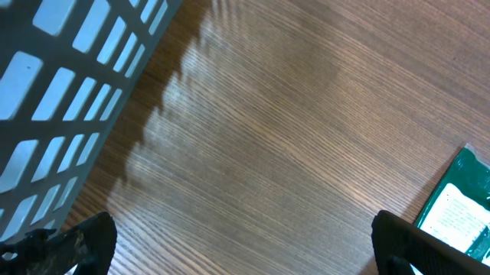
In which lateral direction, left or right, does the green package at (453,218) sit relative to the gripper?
Pretty sure it's right.
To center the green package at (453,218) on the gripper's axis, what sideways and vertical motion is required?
You'd move 21.0 cm to the right and 11.1 cm down.
